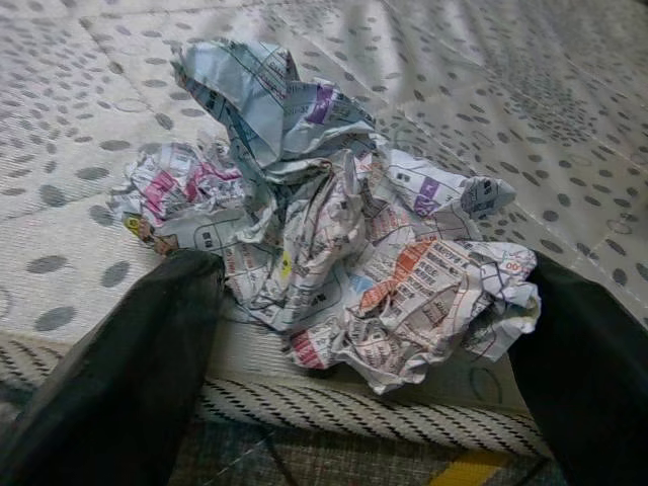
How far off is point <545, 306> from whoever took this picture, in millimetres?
77 millimetres
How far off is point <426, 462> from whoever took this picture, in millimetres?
83 millimetres
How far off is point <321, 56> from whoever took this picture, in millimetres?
182 millimetres
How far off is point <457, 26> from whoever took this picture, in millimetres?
242 millimetres
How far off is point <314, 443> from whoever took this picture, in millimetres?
81 millimetres
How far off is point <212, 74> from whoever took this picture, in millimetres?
80 millimetres
